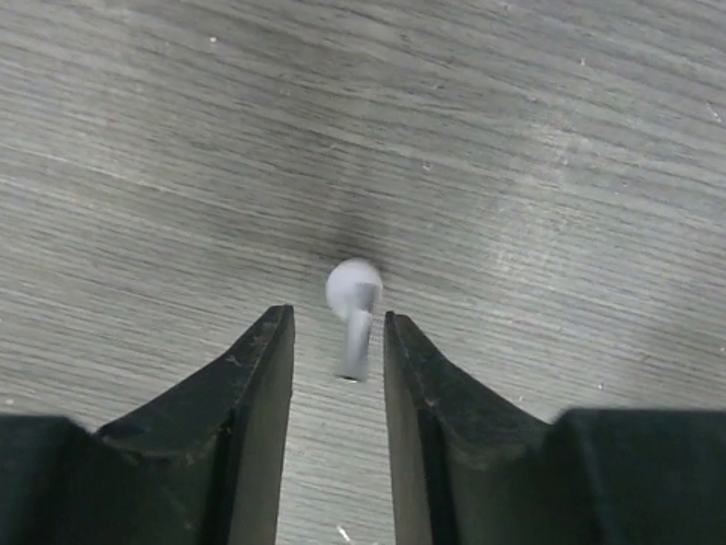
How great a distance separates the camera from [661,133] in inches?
5.61

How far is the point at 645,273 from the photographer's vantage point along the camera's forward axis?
0.527 feet

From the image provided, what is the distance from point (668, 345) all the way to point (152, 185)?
149 mm

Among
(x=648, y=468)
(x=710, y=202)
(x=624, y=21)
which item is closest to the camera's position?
(x=648, y=468)

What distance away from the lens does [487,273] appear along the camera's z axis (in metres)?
0.16

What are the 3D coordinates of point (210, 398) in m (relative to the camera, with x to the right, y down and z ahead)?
(-0.023, 0.019, 0.089)

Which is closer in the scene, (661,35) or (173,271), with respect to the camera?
(661,35)

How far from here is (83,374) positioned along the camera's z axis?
17.4 cm

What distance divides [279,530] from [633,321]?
0.14m

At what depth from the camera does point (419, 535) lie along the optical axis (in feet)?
0.30

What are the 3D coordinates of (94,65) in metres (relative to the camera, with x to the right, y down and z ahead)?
(-0.062, -0.048, 0.132)

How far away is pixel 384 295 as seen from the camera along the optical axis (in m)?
0.16

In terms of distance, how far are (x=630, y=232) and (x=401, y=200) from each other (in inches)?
2.38

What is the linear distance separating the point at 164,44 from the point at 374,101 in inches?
1.95

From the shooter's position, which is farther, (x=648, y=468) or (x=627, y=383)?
(x=627, y=383)

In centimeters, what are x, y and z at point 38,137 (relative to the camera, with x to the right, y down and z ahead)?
(-7.9, -3.3, 14.0)

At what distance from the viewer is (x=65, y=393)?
0.18 meters

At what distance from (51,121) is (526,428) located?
127 mm

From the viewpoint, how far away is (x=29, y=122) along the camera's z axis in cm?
13.8

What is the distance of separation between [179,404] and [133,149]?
8.1 cm

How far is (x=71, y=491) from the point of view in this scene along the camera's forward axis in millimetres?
39

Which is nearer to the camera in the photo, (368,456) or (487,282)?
(487,282)

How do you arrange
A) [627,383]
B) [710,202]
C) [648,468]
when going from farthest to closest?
[627,383] → [710,202] → [648,468]
